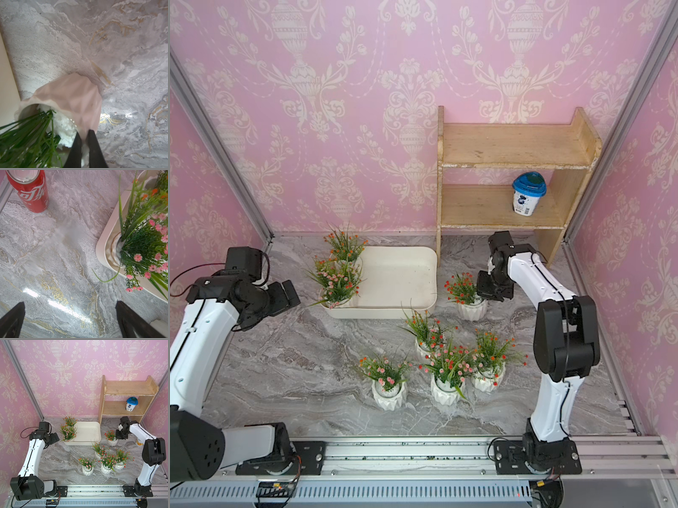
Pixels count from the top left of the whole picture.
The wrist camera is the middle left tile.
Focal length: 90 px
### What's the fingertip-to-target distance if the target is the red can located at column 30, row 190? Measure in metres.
0.18 m

